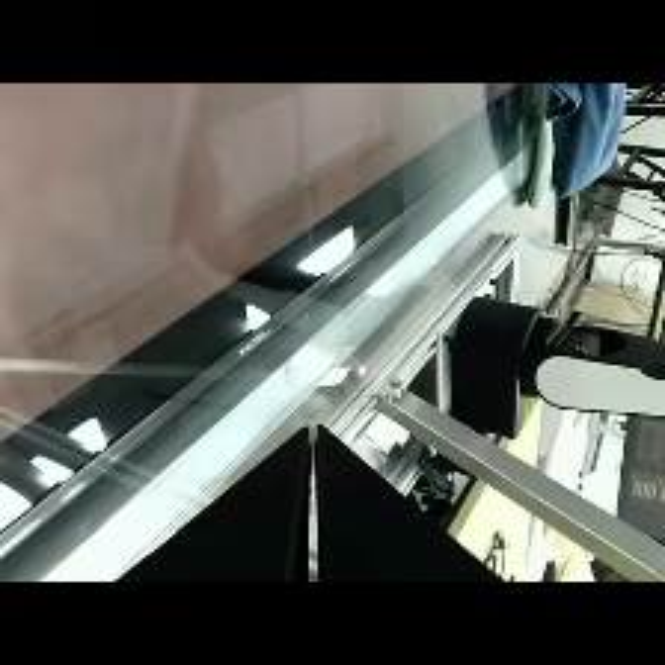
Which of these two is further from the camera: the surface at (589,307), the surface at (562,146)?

surface at (589,307)

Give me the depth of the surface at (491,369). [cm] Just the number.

70.4

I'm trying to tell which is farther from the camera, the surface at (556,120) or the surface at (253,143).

surface at (556,120)

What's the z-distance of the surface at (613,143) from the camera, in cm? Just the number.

89.2

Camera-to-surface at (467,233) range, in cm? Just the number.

74.5

